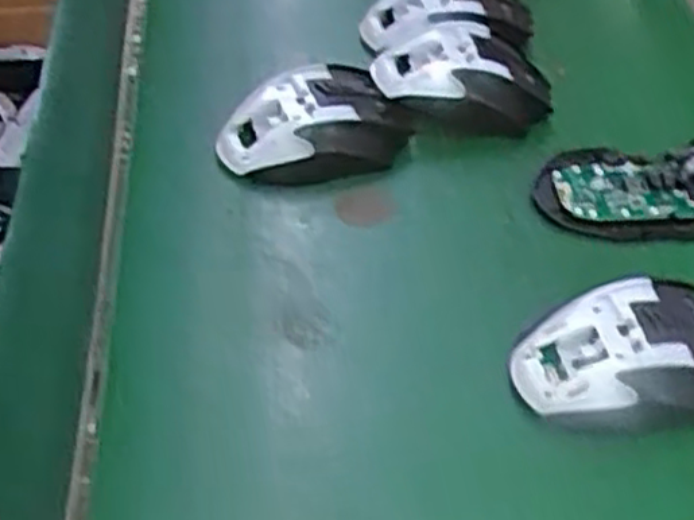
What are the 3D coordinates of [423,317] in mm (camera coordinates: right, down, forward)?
(40, 30, 501)

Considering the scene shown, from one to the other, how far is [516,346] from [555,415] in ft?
0.127

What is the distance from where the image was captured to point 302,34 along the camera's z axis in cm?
83.8

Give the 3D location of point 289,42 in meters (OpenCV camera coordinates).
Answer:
(-0.051, -0.190, 0.848)

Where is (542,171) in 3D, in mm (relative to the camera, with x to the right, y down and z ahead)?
(118, -53, 582)

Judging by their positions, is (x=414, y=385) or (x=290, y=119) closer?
(x=414, y=385)

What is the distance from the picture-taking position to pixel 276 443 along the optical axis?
0.457 meters

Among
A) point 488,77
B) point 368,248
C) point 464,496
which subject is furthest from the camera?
point 488,77

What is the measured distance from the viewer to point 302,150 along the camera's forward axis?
55.6 cm

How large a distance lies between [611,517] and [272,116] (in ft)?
0.935

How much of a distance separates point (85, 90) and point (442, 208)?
0.230 metres

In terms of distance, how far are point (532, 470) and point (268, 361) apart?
0.456ft

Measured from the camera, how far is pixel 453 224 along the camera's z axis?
54.9cm

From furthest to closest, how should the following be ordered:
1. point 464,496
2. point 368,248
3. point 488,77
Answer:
point 488,77, point 368,248, point 464,496

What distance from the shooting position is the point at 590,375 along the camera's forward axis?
45.6cm

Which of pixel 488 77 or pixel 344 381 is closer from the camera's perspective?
pixel 344 381

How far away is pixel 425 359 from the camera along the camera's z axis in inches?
19.01

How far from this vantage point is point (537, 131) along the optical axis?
61.2 centimetres

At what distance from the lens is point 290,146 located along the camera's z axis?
556mm

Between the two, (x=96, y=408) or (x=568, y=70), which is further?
(x=568, y=70)

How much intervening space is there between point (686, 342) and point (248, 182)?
0.262 meters

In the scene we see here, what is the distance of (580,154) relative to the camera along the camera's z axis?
1.940ft
